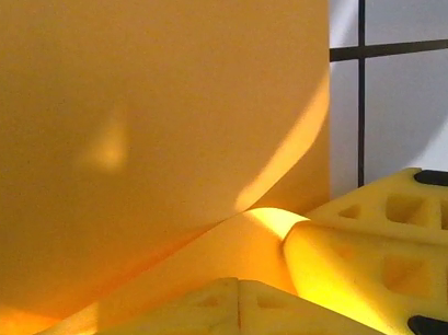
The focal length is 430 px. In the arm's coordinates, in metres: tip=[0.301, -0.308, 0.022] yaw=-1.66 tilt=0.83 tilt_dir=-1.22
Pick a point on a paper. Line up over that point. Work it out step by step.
Paper: at (98, 88)
Where the gripper would land: (198, 284)
Offset right in the image ≈ -0.023 m
Offset up in the image ≈ 0.046 m
Image right, in the arm's axes = (cos(yaw), sin(yaw)) = (cos(-1.66), sin(-1.66)) = (-0.089, -0.996)
Image up, in the arm's axes = (-sin(yaw), cos(yaw)) = (0.996, -0.089)
Move = offset right · image right + offset up · image up = -0.023 · (-0.089, -0.996) + 0.046 · (0.996, -0.089) = (0.048, 0.019) m
New position = tip + move = (0.301, -0.308) + (0.048, 0.019) = (0.349, -0.289) m
Distance to move = √(0.048² + 0.019²) = 0.052 m
Lined up already (within 0.02 m)? 0.052 ≥ 0.02, so no
